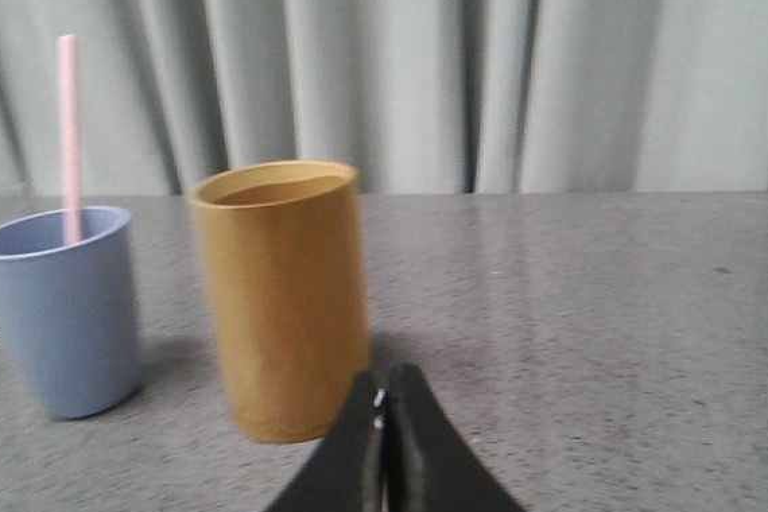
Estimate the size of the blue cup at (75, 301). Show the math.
Actual span ≈ 11.8 cm
Endpoints: (39, 215), (117, 401)
Apparent span = √((117 − 39)² + (401 − 215)²) = 202 px
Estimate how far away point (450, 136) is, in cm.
68.7
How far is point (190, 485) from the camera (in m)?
0.317
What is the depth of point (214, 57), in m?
0.768
